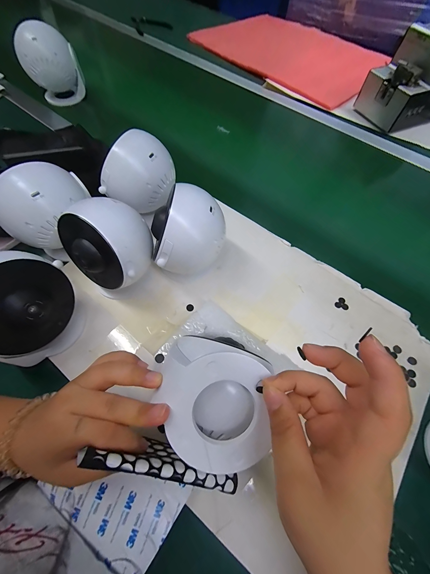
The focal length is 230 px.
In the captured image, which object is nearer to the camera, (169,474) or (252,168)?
(169,474)

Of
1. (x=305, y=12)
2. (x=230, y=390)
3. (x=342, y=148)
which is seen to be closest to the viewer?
(x=230, y=390)

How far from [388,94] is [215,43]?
601mm

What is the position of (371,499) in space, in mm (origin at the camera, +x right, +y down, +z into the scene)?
(77, 105, 115)

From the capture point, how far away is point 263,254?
366 millimetres

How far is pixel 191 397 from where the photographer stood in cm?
16.7

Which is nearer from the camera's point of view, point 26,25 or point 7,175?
point 7,175

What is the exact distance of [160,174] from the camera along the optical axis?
12.33 inches

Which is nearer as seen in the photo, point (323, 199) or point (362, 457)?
point (362, 457)

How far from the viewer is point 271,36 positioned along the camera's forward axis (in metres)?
0.79

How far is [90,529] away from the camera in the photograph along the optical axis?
0.675 ft

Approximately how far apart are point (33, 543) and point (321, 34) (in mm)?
1297

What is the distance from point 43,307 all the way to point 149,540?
9.49 inches

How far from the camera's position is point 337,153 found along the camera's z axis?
1.04 m

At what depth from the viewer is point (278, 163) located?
1185 mm

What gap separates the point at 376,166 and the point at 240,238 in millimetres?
1022

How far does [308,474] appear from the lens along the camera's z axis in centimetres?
12.5

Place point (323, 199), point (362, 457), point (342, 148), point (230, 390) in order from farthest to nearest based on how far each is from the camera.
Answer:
point (323, 199) > point (342, 148) > point (230, 390) > point (362, 457)

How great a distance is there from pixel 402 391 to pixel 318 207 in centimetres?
125.3

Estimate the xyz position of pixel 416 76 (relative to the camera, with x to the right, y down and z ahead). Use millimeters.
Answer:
(416, -436, 481)

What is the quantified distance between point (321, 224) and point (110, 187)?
3.751ft

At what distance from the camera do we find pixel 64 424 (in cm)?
15.9

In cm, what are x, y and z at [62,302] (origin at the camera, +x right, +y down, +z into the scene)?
(-17.2, 1.7, 26.3)
